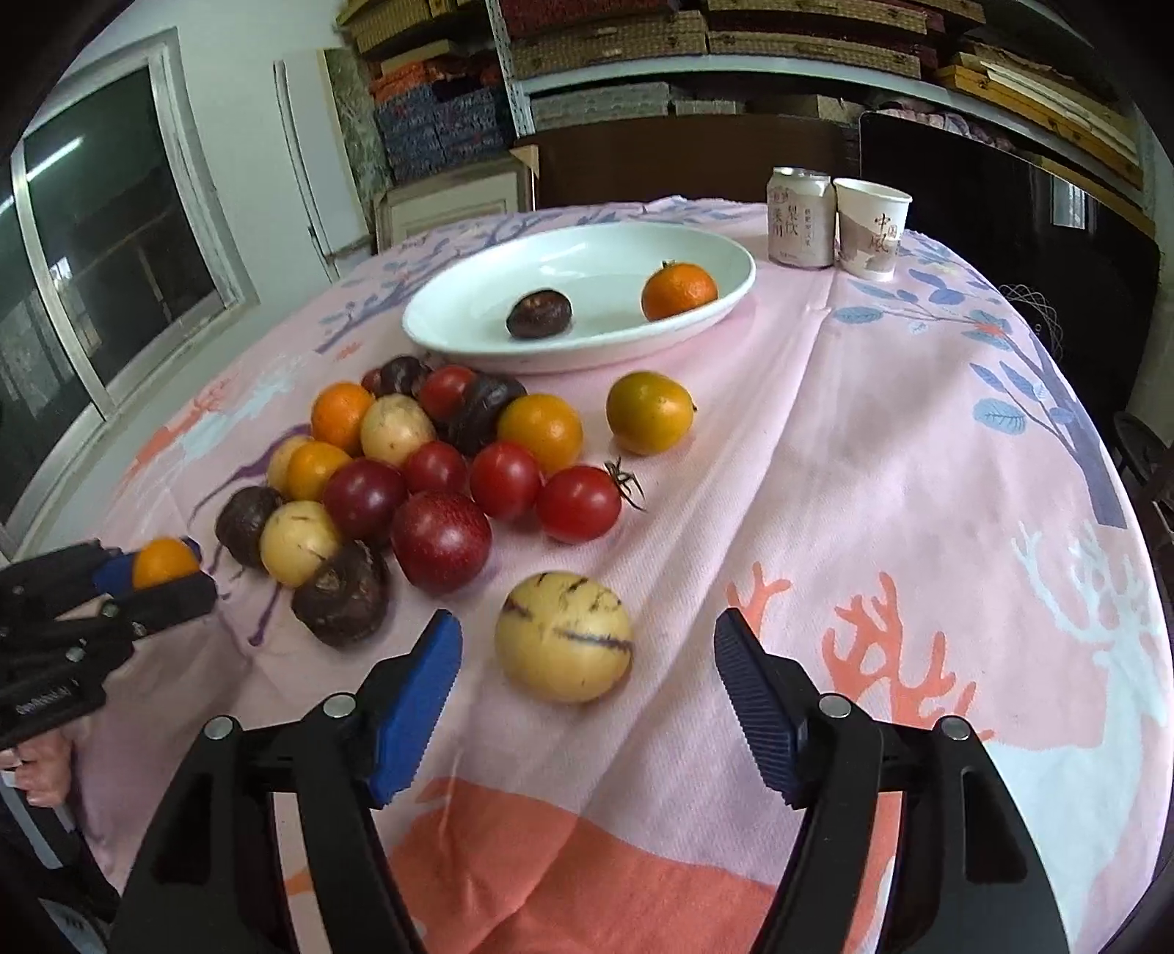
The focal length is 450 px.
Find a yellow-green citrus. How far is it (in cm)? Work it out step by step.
Location: (650, 420)
Edge pixels: (634, 371), (665, 451)
Span in the image = sqrt((665 - 634)^2 + (451 - 371)^2) = 86 px
Actual span: about 3.8 cm
Depth = focal length * actual span / span in the image = 450 * 3.8 / 86 = 19.9 cm
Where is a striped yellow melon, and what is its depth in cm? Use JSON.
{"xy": [563, 637], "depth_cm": 11.8}
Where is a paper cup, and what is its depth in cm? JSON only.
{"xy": [872, 228], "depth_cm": 27.1}
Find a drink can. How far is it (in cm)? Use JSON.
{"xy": [802, 217], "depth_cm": 30.1}
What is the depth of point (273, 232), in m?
0.987
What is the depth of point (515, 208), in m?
1.095
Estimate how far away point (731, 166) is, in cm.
85.8
